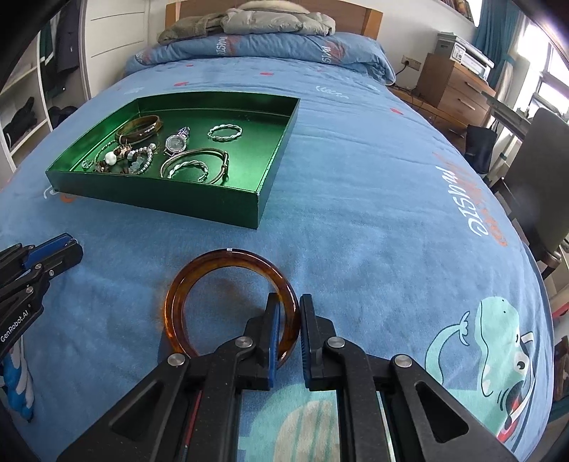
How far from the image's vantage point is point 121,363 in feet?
0.288

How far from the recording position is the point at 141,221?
0.145 metres

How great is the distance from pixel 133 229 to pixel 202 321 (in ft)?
0.311

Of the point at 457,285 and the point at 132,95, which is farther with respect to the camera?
the point at 132,95

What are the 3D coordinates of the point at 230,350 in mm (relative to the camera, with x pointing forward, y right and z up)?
(67, -20, -37)

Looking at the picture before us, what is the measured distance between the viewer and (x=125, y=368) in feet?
0.285

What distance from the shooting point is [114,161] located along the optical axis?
179 mm

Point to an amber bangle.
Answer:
(199, 270)

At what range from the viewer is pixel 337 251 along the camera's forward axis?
155 mm

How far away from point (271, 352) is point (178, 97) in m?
0.373

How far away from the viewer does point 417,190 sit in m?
0.222

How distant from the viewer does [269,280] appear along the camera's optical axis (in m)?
0.118

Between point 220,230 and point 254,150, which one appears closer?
point 220,230

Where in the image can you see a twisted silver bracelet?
(225,132)

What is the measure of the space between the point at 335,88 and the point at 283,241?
0.557 m

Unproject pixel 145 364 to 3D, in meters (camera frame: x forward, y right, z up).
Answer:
(0.092, -0.084, -0.071)

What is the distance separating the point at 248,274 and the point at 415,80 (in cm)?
199.6

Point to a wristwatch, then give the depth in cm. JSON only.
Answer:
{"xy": [176, 142], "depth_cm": 19.4}

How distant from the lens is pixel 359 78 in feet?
2.439

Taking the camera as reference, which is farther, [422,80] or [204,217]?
[422,80]
